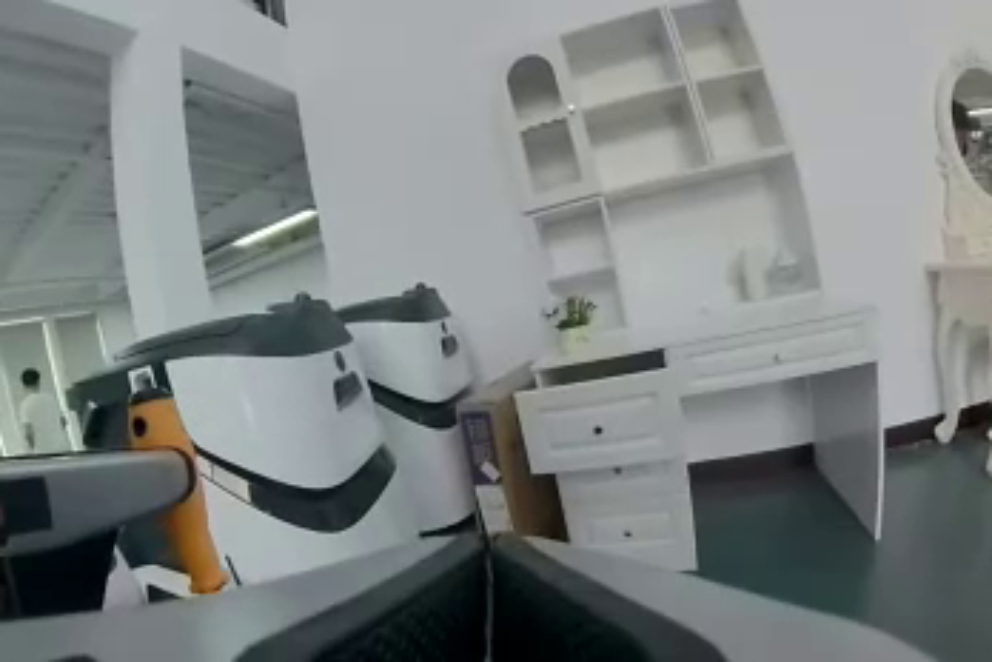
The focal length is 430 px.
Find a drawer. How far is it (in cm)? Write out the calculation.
Location: (617, 420)
Opposite edges: (525, 435), (680, 412)
Size in pixels = √((680 − 525)² + (435 − 412)²) = 157 px
Real size ≈ 37.0 cm
Distance from the camera = focal length × real size ÷ size in pixels = 430 × 37.0 ÷ 157 = 101.3 cm
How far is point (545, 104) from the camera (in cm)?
150.0
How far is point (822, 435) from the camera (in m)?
1.467
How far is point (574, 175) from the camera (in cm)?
150.4
